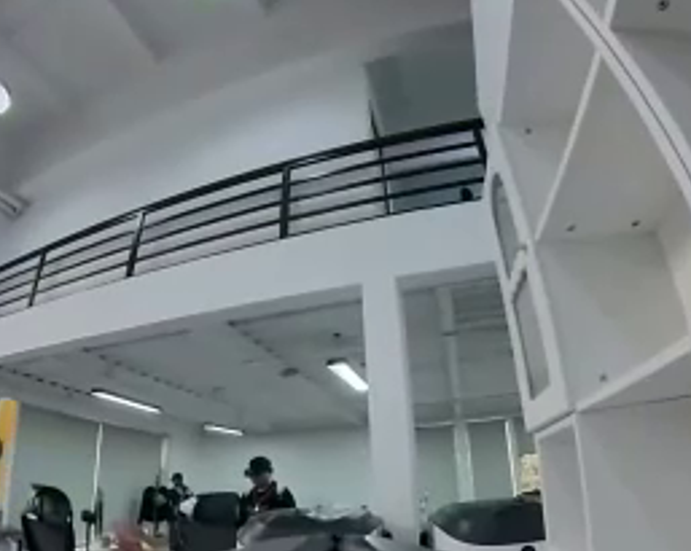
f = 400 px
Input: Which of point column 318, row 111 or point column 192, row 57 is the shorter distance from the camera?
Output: Point column 318, row 111
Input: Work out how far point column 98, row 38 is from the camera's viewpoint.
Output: 4.09 m
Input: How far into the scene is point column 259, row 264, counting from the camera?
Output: 2.71 m
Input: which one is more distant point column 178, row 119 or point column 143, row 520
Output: Point column 143, row 520
